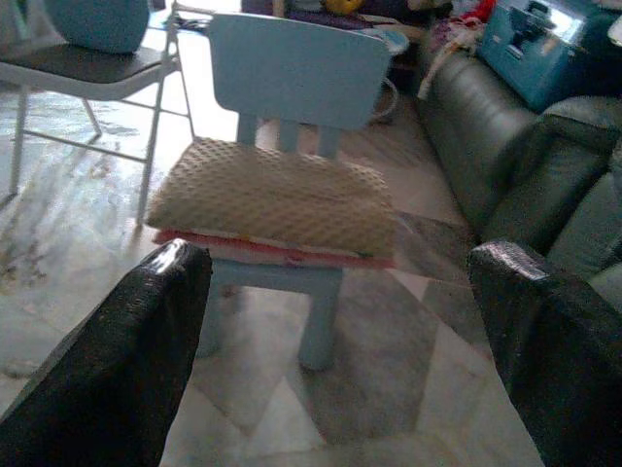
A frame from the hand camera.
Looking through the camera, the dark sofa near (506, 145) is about 107.3 centimetres away.
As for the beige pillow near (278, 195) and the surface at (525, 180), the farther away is the surface at (525, 180).
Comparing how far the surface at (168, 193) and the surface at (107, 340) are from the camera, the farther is the surface at (168, 193).
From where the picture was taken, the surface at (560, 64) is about 101.0 centimetres away.
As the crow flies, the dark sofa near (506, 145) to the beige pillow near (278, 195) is 71.9 centimetres.
